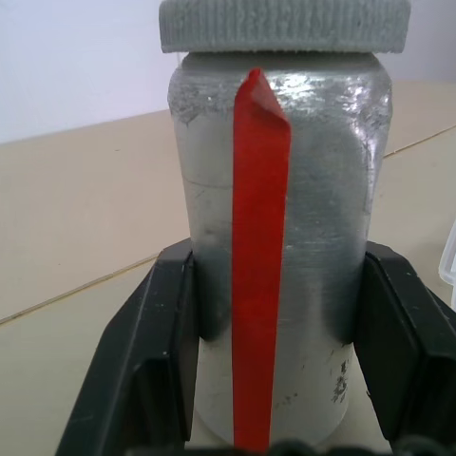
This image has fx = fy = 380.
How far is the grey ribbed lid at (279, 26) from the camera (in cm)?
6.3
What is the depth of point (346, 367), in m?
0.09
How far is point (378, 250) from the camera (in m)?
0.08
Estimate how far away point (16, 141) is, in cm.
50.5
